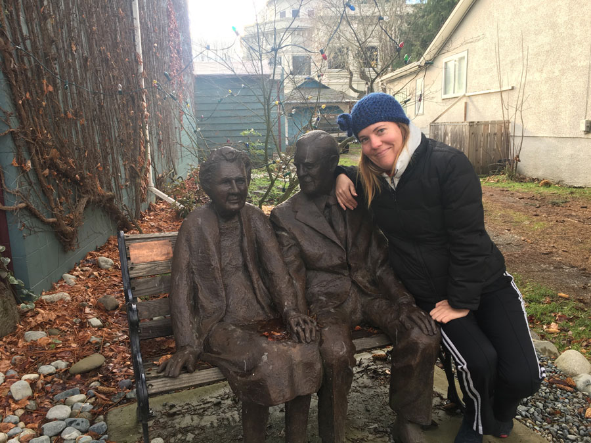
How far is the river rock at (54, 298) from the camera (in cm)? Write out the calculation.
Edges: (40, 298), (70, 297)
True size ~ 27.5 cm
Size in pixels = sqrt((70 - 40)**2 + (298 - 297)**2) = 30 px
Focal length ~ 450 px
Distance from the camera = focal length * true size / size in pixels = 450 * 27.5 / 30 = 412.5 cm
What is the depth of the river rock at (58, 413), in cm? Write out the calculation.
Edges: (47, 412), (71, 412)
True size ~ 15.3 cm
Size in pixels = 71 - 47 = 24 px
Distance from the camera = focal length * true size / size in pixels = 450 * 15.3 / 24 = 286.9 cm
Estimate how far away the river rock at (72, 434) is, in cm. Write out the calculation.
Edges: (61, 433), (81, 433)
True size ~ 12.3 cm
Size in pixels = 81 - 61 = 20 px
Distance from the camera = focal length * true size / size in pixels = 450 * 12.3 / 20 = 276.8 cm
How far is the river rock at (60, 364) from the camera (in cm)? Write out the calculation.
Edges: (50, 364), (68, 364)
True size ~ 13.8 cm
Size in pixels = 68 - 50 = 18 px
Distance from the camera = focal length * true size / size in pixels = 450 * 13.8 / 18 = 345.0 cm
